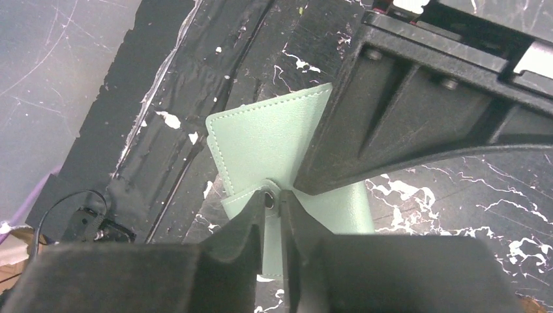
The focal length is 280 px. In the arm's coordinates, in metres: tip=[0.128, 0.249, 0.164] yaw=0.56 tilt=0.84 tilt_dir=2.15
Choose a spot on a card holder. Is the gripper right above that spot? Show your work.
Card holder: at (264, 140)
Spot straight below the gripper: (275, 173)
Gap right in the picture ≈ -0.004 m
Gap up in the picture ≈ 0.029 m
Picture right, in the arm's axes = (cos(yaw), sin(yaw)) = (cos(0.56), sin(0.56)) = (0.847, 0.531)
Picture up, in the arm's axes = (-sin(yaw), cos(yaw)) = (-0.531, 0.847)
Move = gap right × picture right + gap up × picture up = -0.004 × (0.847, 0.531) + 0.029 × (-0.531, 0.847) = (-0.019, 0.022) m
Target = tip + move = (0.128, 0.249) + (-0.019, 0.022) = (0.109, 0.271) m
Distance to move = √((-0.019)² + 0.022²) = 0.029 m
Lined up (within 0.02 m)? 0.029 ≥ 0.02, so no
